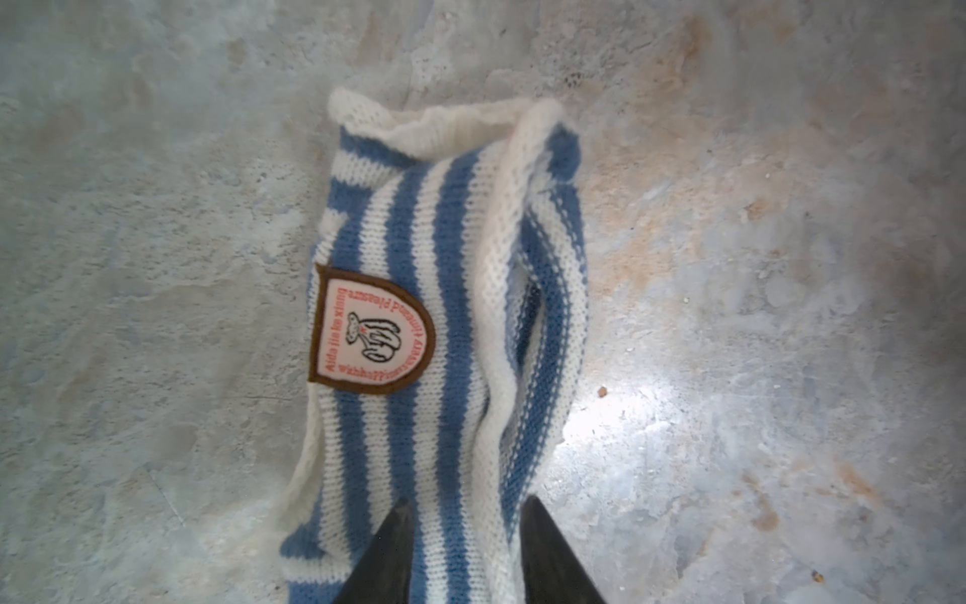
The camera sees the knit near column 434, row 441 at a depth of 11cm.
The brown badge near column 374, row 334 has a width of 4cm.
